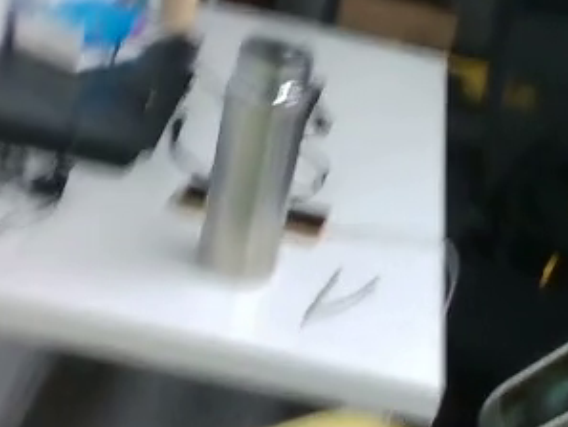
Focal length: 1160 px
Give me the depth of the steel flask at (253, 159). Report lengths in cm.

105.4 centimetres

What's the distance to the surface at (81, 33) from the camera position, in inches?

51.6 inches

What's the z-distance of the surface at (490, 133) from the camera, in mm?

2053 millimetres

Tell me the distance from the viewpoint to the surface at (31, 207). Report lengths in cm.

114.3 centimetres

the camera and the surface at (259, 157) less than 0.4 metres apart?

No

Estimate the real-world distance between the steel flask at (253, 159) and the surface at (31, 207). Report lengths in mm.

234 millimetres

